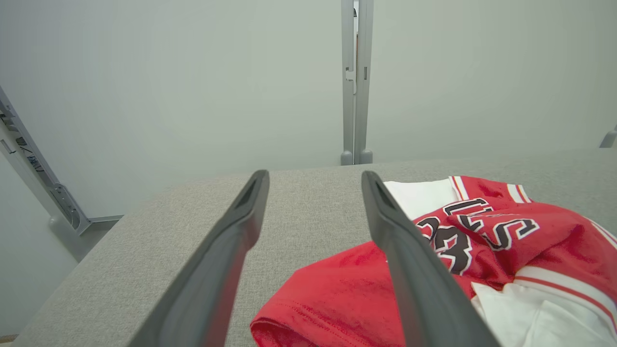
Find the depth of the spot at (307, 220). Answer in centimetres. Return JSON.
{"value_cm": 32.7}
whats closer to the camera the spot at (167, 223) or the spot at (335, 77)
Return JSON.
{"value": "spot at (167, 223)"}
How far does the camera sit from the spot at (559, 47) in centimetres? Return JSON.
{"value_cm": 65.2}
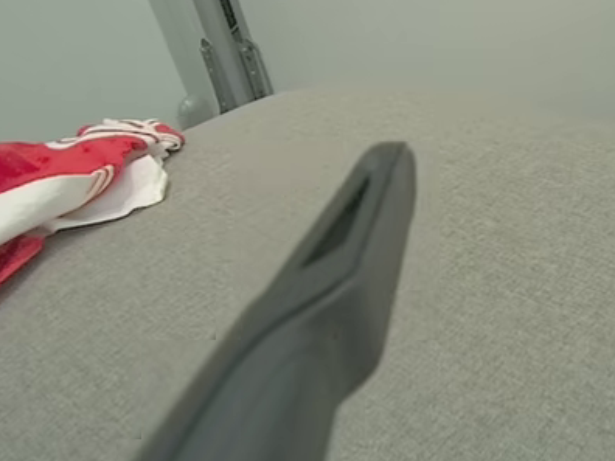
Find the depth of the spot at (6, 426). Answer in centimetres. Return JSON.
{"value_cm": 38.1}
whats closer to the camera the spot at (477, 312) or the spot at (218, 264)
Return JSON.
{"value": "spot at (477, 312)"}
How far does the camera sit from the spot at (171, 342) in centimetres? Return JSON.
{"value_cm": 38.7}
